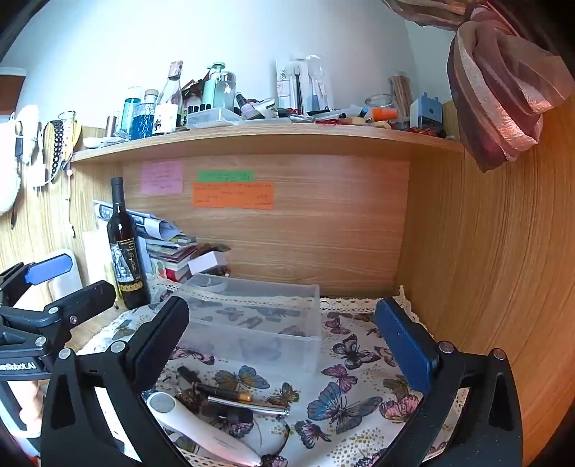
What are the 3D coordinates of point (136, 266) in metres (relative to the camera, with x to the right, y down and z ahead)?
(-0.311, 0.060, 0.394)

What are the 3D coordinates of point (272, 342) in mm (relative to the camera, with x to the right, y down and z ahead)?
(-13, 141, 277)

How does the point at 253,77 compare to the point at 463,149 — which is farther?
the point at 253,77

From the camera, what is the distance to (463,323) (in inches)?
8.48

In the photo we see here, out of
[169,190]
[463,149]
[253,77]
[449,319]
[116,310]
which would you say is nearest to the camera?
[463,149]

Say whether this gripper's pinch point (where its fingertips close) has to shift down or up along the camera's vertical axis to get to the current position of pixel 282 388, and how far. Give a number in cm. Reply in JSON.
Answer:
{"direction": "down", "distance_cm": 17.1}

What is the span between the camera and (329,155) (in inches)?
18.10

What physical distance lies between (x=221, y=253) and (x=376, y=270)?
15.18 inches

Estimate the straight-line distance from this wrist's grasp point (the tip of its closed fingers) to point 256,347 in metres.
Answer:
0.200

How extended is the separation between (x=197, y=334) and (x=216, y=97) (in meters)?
0.427

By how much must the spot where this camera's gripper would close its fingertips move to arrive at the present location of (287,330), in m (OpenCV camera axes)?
(0.008, 0.137, 0.260)

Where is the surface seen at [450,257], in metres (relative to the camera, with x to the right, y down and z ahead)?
(0.264, 0.031, 0.274)

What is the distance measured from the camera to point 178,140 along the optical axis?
27.6 cm

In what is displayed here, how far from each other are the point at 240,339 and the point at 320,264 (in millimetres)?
296

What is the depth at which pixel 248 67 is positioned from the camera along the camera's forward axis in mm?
437

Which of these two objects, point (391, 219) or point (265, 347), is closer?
point (265, 347)

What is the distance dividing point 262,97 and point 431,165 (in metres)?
0.407

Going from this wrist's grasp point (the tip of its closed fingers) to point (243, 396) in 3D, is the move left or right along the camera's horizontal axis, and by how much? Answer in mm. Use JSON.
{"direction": "left", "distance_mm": 49}

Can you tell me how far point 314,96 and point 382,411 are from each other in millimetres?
557

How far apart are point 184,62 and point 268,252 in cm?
59.0

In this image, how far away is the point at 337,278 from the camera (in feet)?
1.734

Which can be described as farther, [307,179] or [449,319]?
[307,179]

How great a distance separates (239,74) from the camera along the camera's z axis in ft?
1.456

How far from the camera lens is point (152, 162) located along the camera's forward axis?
50.5 centimetres

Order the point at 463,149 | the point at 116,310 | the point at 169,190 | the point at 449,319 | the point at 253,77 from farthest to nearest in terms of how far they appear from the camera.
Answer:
the point at 169,190, the point at 253,77, the point at 116,310, the point at 449,319, the point at 463,149

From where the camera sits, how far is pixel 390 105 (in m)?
0.314

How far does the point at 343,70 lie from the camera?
0.413m
